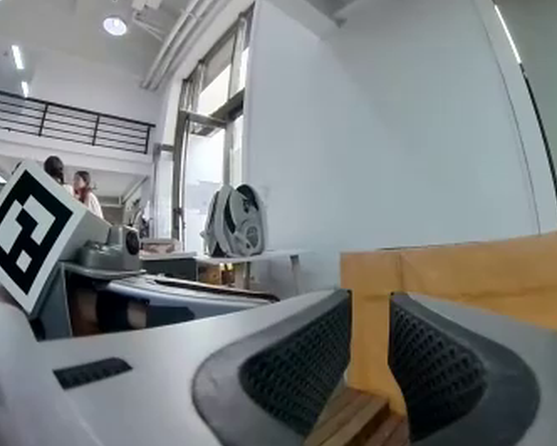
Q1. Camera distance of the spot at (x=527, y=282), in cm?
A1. 69.0

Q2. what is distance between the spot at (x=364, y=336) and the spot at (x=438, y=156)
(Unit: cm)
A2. 103.1

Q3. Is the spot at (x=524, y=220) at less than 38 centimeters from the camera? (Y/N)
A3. N

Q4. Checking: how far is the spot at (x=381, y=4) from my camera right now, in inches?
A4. 47.7

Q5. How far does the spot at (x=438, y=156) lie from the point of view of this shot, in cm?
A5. 102.8

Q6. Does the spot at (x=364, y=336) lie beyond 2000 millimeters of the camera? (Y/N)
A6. N

